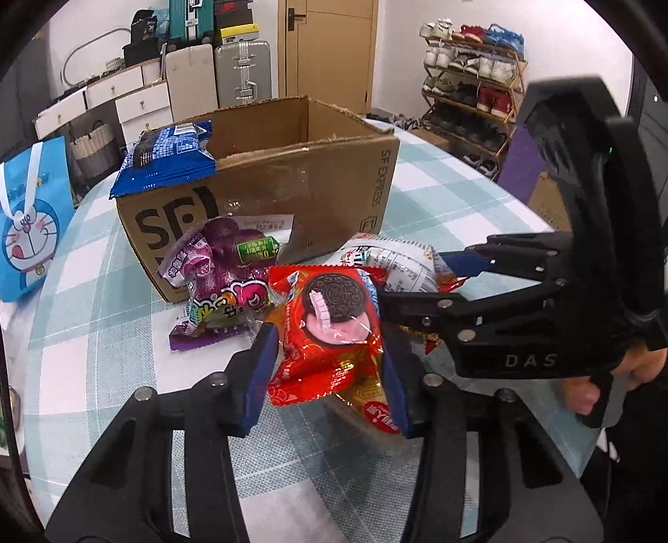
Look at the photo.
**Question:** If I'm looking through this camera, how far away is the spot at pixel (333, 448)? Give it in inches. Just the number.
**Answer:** 5.8

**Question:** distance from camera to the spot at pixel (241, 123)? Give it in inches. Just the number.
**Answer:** 11.2

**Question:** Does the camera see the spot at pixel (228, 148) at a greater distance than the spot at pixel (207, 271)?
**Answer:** yes

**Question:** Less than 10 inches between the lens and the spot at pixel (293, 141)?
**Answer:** no

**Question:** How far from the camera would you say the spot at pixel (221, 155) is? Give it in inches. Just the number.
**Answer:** 11.9

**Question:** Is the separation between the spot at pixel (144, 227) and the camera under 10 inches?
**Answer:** yes

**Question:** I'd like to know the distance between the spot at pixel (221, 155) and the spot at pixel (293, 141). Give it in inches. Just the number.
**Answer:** 4.2

